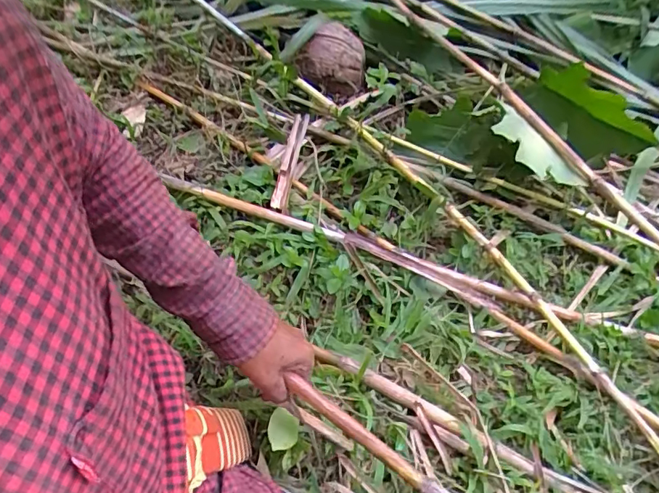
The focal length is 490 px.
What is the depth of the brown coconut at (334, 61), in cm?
96.9
